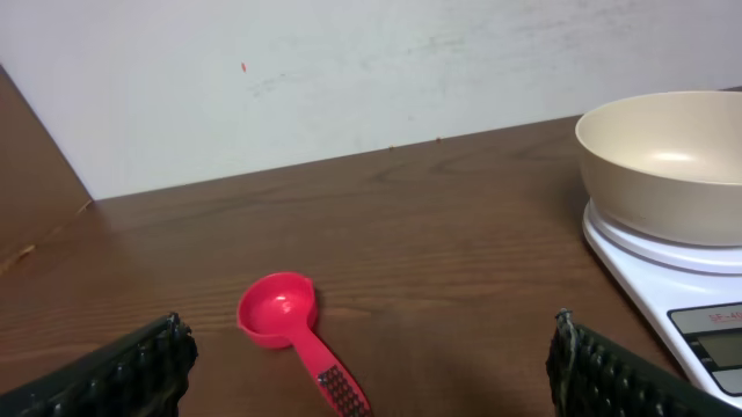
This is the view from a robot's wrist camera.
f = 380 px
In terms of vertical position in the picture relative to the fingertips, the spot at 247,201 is further up.
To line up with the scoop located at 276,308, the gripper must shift left.
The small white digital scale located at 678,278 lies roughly 27 cm from the fingertips.
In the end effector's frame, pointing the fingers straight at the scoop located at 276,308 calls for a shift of 9 cm left and 15 cm down.
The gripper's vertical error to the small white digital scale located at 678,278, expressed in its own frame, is 9 cm down.
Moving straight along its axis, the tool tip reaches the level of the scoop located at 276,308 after 19 cm.
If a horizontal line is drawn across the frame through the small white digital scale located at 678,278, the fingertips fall below it.
